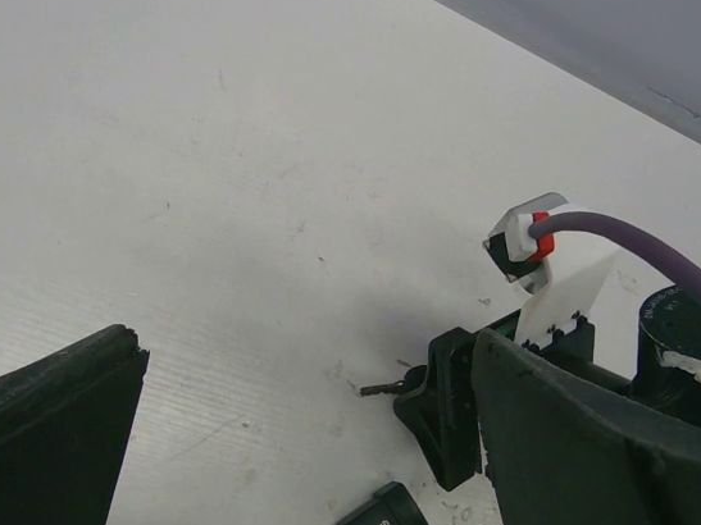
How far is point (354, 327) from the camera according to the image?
1.320ft

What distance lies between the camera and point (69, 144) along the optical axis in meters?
0.37

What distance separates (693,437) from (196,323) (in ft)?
1.05

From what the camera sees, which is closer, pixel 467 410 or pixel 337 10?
pixel 467 410

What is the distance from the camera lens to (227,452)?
13.50 inches

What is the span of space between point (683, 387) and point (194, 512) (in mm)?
268

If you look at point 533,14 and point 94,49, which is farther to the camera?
point 533,14

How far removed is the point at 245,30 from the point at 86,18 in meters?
0.12

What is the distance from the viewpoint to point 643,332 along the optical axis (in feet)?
0.69

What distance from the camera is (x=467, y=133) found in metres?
0.50

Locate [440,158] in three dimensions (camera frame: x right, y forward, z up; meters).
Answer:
(0.076, 0.483, 0.089)

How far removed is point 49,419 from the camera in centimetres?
9.7

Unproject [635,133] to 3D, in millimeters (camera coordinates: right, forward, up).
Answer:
(292, 587, 132)

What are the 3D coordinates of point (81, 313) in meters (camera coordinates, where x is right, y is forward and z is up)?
(-0.169, 0.337, -0.032)

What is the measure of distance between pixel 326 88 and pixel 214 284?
7.69 inches

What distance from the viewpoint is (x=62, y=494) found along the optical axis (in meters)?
0.10

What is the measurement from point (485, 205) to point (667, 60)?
28.2cm

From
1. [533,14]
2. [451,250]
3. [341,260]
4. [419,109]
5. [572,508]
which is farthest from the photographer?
[533,14]

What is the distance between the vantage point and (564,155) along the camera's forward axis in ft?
1.77

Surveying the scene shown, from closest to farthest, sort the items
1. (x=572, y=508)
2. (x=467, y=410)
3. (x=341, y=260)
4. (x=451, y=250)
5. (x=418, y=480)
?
(x=572, y=508) → (x=467, y=410) → (x=418, y=480) → (x=341, y=260) → (x=451, y=250)

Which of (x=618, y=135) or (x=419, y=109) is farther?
(x=618, y=135)

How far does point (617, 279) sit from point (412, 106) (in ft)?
0.79

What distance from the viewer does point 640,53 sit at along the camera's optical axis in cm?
58.6
